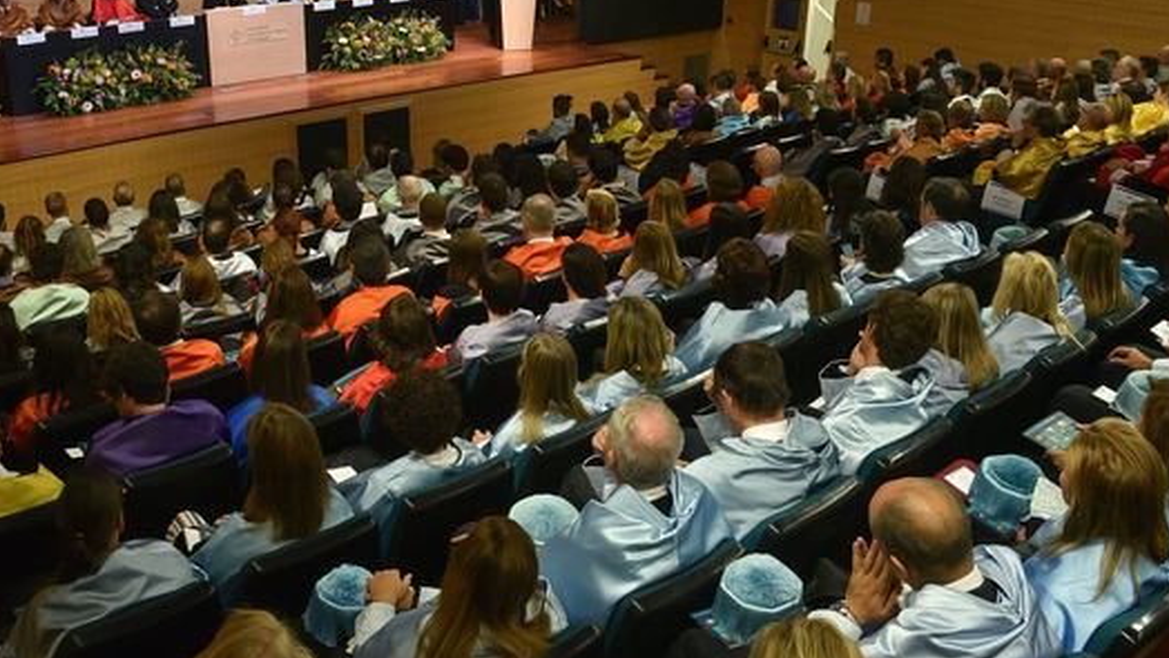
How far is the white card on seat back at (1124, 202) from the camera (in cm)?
645.3
